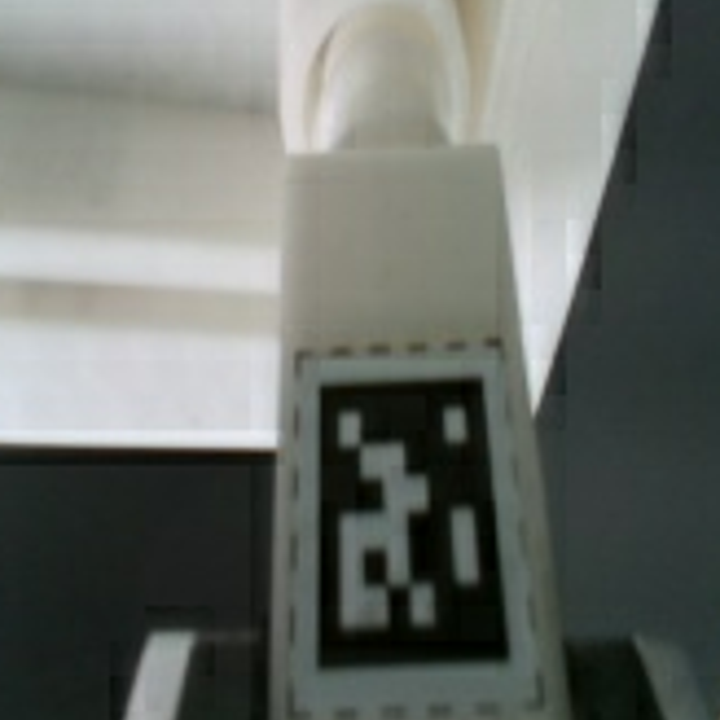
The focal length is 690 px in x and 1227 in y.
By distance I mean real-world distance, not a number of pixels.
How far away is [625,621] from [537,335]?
13.9 centimetres

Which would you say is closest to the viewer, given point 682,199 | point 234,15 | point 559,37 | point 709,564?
point 559,37

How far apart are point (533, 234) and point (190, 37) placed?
0.239ft

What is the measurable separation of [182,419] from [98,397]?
0.055ft

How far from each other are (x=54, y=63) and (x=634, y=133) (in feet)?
0.42

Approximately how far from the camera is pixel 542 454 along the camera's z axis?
21.3cm

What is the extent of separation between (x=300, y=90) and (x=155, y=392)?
49 millimetres

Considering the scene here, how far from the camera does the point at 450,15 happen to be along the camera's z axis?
11.6 centimetres

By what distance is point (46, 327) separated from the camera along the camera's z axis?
135mm

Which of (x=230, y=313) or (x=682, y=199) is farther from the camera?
(x=682, y=199)

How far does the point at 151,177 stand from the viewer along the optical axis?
13.8cm

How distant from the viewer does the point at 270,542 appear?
21.8 centimetres

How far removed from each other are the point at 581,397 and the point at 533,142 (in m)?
0.09

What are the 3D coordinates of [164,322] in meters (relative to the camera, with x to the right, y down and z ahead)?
(-0.039, -0.004, 0.138)

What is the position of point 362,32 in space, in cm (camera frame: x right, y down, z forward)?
(0.0, -2.9, 10.8)

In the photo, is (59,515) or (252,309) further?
(59,515)

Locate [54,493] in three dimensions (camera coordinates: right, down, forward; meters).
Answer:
(-0.086, 0.021, 0.197)

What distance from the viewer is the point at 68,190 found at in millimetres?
133

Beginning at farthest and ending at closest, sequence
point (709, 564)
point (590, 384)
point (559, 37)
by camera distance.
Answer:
point (709, 564) > point (590, 384) > point (559, 37)

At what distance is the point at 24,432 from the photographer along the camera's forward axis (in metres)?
0.14

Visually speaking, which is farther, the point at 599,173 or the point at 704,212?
the point at 704,212

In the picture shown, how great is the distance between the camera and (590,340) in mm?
193

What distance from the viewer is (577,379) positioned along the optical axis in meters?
0.20
